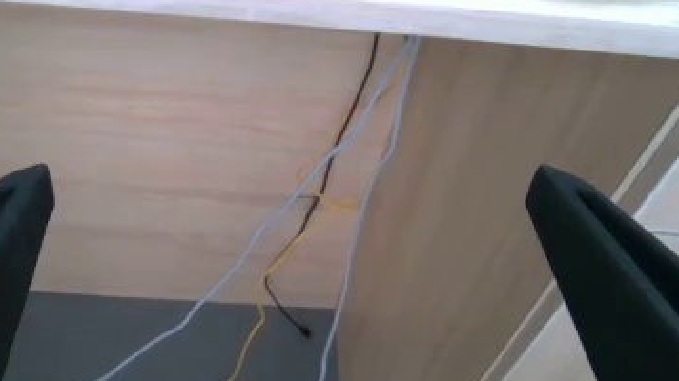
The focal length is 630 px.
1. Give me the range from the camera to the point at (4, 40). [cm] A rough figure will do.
Somewhere near 85 cm.
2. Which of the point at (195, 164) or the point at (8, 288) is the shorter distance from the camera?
The point at (8, 288), by the look of it.
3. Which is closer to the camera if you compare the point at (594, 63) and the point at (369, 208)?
The point at (594, 63) is closer to the camera.
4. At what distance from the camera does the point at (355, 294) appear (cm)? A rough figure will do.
Depth: 115 cm.
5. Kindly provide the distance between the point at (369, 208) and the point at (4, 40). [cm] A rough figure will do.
~62 cm
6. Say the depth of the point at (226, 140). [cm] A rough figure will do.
The camera is 101 cm from the point at (226, 140).
